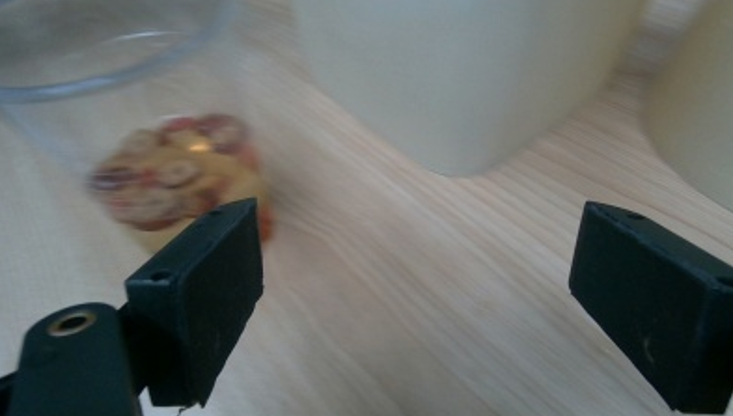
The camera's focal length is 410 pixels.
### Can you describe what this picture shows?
A slightly blurry close-up shows two dark gripper jaws over a pale wood-grain surface, with a clear container, a small pizza-like item and two off-white containers behind them.

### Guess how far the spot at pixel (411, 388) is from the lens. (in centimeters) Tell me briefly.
Looks like 13.1 centimetres.

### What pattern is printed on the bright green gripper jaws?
The jaws are black, not green, and have no printed pattern.

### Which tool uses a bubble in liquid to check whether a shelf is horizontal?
A spirit level

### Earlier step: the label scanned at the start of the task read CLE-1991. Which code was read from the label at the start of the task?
CLE-1991

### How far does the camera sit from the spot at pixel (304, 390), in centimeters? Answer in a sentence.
It's 13.2 centimetres away.

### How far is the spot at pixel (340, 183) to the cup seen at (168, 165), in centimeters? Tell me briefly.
About 7.4 centimetres apart.

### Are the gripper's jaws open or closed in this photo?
The gripper is open, with a wide gap between its jaws.

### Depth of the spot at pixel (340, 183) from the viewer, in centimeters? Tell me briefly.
Somewhere near 19.0 centimetres.

